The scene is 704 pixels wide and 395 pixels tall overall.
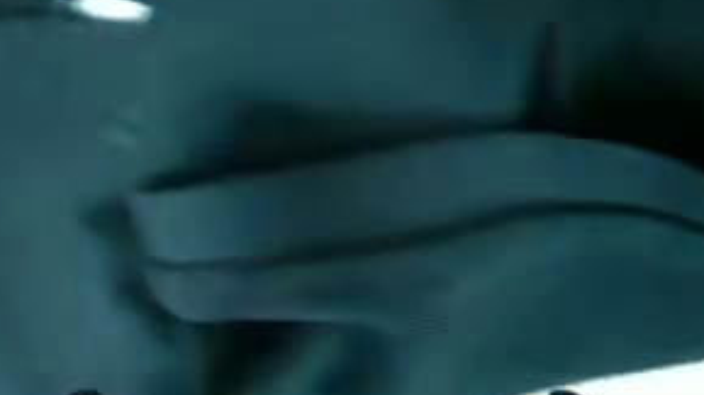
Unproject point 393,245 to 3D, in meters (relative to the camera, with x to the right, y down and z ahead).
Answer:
(0.010, 0.011, 0.193)

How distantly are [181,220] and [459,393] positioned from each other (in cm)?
9.9

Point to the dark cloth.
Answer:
(478, 149)

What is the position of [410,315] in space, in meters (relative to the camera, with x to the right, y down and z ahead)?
(0.015, 0.030, 0.207)

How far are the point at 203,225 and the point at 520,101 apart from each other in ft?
0.257

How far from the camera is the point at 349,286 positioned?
197 mm

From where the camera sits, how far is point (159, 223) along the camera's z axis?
0.183m

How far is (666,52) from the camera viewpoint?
0.599 feet

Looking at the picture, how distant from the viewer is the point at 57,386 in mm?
208

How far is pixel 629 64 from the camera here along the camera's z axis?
0.183 meters

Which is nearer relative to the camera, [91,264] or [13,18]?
[13,18]

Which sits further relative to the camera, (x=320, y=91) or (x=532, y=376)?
(x=532, y=376)

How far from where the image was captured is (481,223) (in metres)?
0.193

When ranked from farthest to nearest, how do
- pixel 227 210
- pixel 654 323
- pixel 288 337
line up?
1. pixel 654 323
2. pixel 288 337
3. pixel 227 210

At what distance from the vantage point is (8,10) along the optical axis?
0.156 m

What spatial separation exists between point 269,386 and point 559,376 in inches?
3.35

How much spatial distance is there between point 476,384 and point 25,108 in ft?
0.469

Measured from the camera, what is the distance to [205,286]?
0.191 meters
